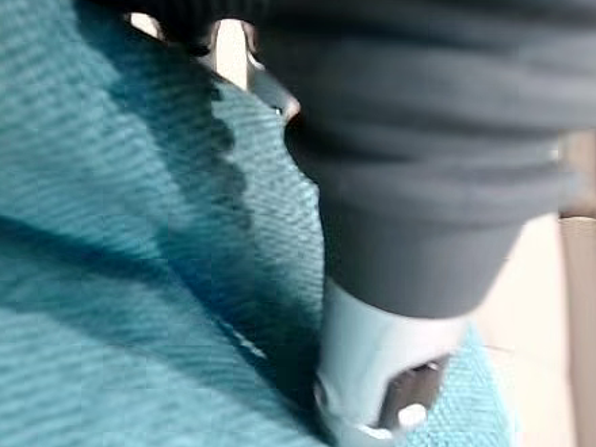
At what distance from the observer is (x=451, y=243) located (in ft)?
0.218

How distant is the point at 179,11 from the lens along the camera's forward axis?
0.091m

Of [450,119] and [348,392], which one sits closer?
[450,119]

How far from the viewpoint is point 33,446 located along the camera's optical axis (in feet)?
0.231

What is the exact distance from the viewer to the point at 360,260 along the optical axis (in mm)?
72

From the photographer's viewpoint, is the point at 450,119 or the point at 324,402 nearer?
the point at 450,119

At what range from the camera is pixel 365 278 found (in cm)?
7.3

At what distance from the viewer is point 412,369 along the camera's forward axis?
3.08 inches

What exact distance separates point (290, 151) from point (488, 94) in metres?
0.032

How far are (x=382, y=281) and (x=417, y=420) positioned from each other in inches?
1.32

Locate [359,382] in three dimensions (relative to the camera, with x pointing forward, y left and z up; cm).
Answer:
(8.1, -1.2, -3.2)

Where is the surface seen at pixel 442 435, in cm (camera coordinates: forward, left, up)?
(9.7, -3.4, -5.0)

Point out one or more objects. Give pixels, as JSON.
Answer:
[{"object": "teal cloth", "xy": [25, 320]}]

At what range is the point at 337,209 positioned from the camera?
71 mm

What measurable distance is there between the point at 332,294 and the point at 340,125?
3.3 cm

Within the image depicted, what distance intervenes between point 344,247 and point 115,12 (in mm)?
75

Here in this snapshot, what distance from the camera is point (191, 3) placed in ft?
0.283
